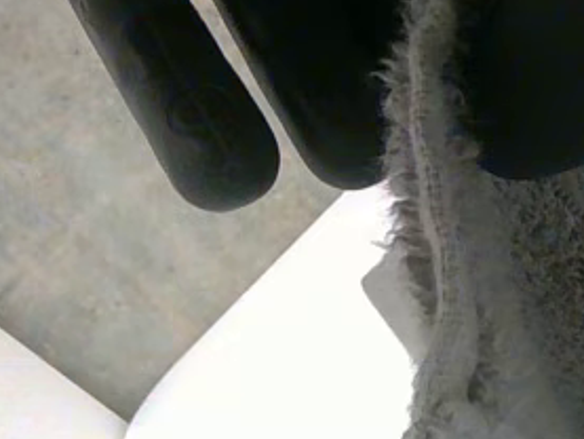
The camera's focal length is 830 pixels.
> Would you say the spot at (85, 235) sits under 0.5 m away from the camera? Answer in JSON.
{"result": false}
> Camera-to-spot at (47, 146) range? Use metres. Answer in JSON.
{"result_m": 0.67}
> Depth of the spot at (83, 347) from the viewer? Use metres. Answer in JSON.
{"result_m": 0.71}
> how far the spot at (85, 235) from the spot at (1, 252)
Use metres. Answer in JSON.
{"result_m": 0.06}
